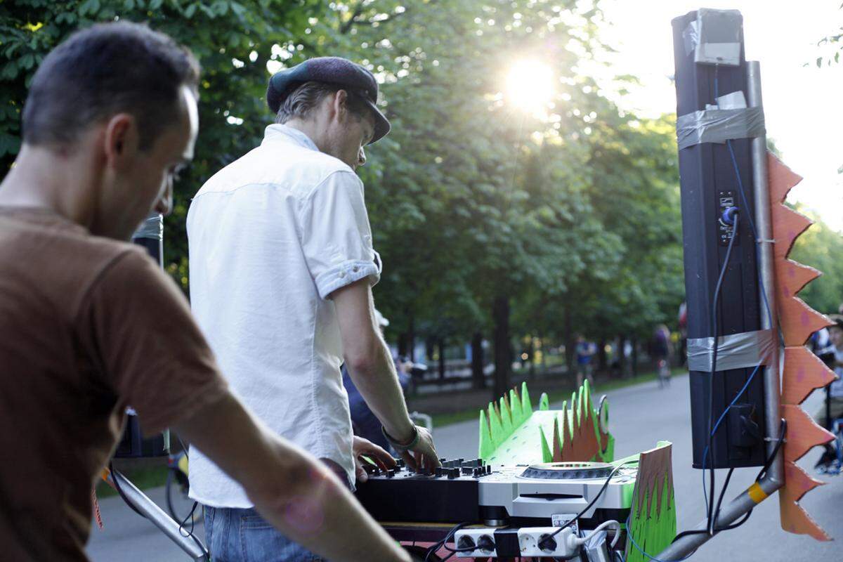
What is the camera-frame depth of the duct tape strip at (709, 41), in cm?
327.3
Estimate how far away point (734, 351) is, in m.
3.244
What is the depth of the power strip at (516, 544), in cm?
269.5
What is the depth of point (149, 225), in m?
4.062
